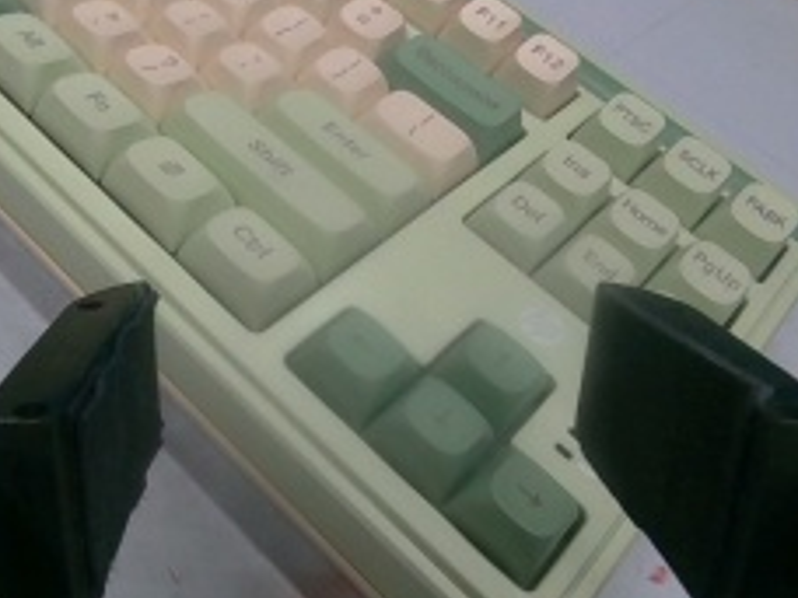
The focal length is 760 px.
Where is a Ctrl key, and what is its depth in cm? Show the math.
Pixel: (236, 253)
Edges: (206, 223), (288, 305)
Size in pixels = √((288 − 206)² + (305 − 223)²) = 116 px
Physical size ≈ 2.2 cm
Distance from the camera = focal length × physical size / size in pixels = 760 × 2.2 / 116 = 14.4 cm
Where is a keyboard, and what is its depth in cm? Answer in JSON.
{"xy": [264, 113], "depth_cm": 17.2}
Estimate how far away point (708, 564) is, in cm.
7.5
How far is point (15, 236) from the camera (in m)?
0.17
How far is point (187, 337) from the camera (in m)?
0.14
